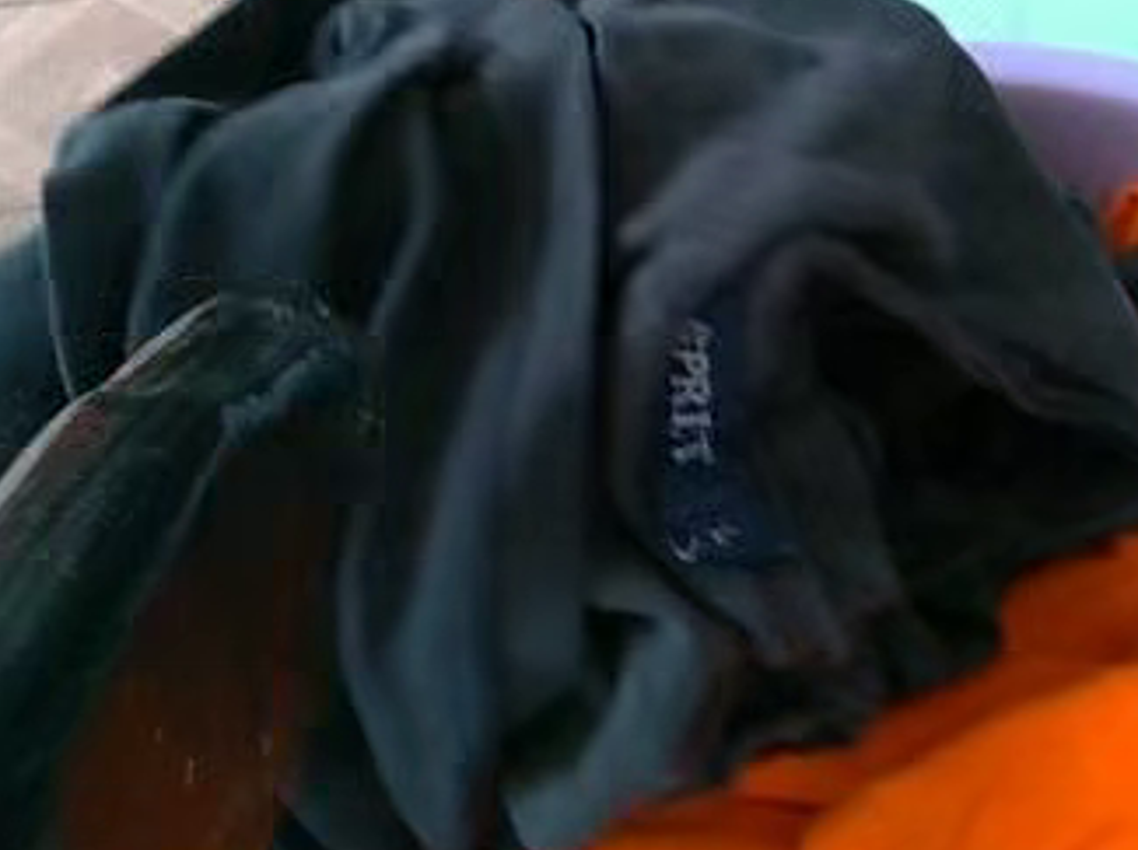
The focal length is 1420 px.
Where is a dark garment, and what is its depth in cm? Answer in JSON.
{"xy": [765, 365], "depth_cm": 19.7}
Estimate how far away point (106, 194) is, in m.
0.187
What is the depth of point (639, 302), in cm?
19.1
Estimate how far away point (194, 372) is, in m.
0.082
